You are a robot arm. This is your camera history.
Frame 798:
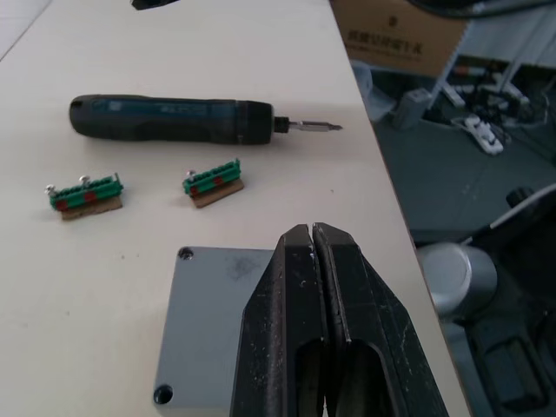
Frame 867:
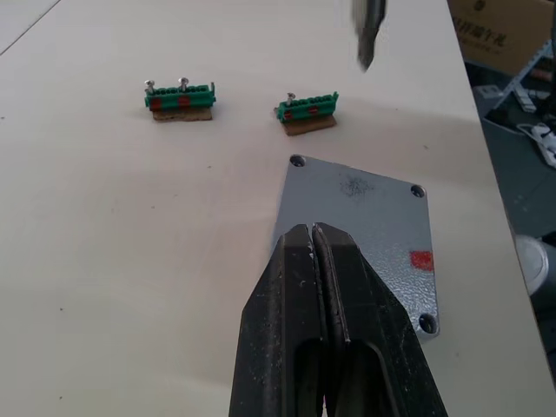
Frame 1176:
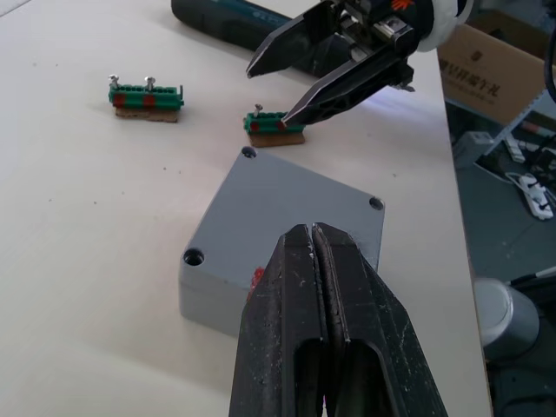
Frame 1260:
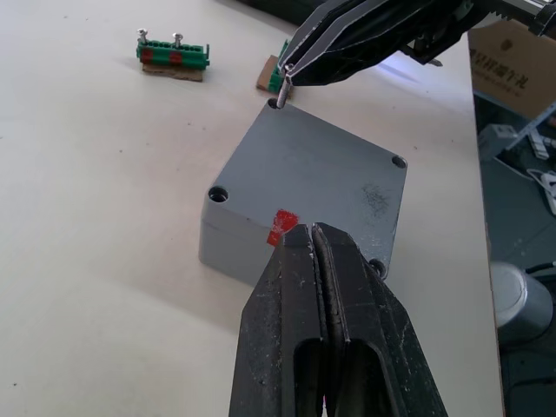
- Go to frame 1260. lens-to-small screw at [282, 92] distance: 0.155 m
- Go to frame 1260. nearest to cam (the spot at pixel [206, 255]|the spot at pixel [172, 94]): The spot at pixel [206, 255]
